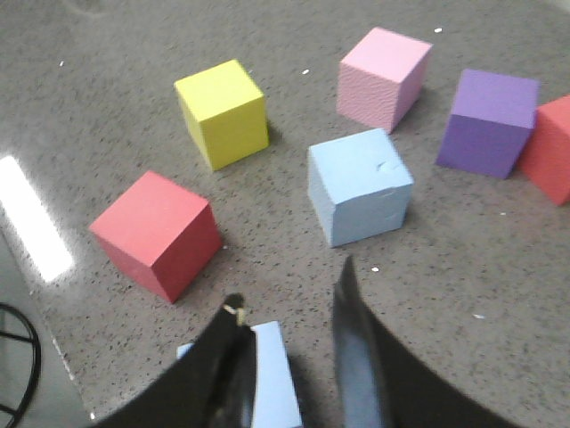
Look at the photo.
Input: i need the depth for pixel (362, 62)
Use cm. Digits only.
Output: 39.6
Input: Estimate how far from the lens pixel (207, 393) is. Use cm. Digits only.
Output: 7.1
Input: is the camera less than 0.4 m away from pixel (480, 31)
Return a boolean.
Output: False
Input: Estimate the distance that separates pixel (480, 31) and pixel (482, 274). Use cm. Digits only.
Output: 32.5
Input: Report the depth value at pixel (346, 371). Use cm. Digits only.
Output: 9.5
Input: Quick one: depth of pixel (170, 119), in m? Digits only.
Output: 0.459
